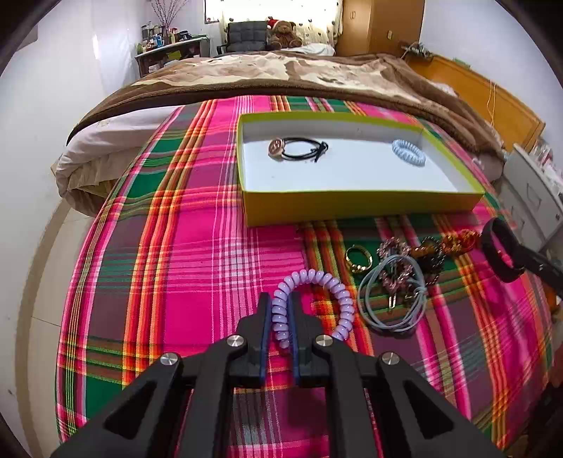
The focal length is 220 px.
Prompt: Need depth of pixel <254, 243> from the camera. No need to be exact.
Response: About 6 in

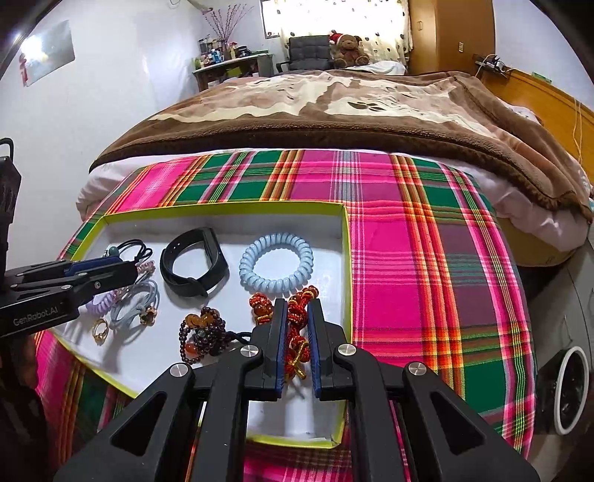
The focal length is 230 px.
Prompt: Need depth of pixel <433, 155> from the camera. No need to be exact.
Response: About 13 in

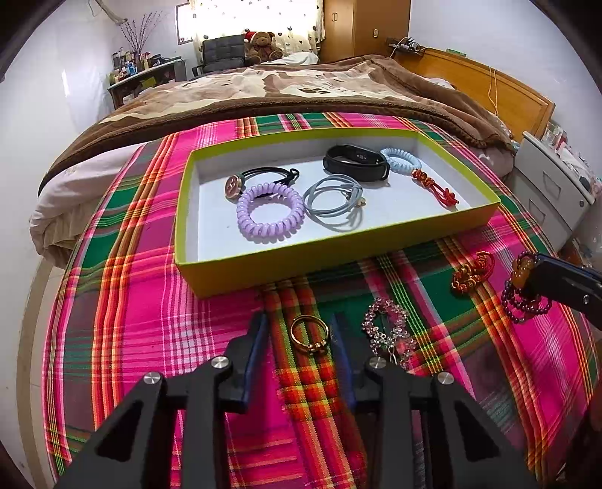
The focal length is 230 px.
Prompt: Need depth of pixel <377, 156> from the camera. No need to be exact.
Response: About 8 in

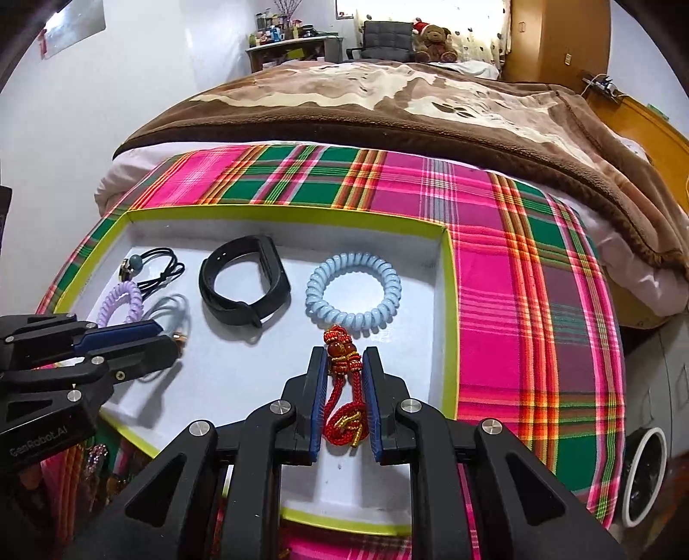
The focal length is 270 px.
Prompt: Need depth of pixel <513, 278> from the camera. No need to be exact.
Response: About 6 in

